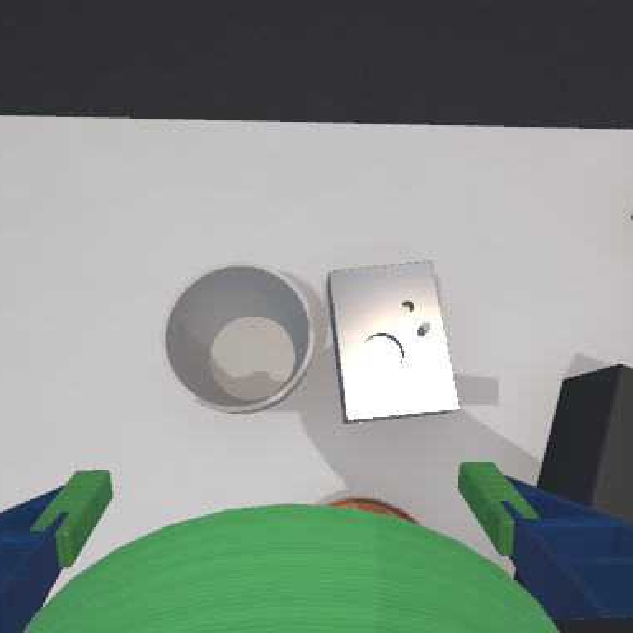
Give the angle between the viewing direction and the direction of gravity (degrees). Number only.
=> 16
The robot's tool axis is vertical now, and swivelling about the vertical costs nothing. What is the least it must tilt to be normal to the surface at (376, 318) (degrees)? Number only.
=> 0
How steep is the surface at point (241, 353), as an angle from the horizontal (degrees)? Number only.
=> 0
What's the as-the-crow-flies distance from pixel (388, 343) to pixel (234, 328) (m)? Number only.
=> 0.09
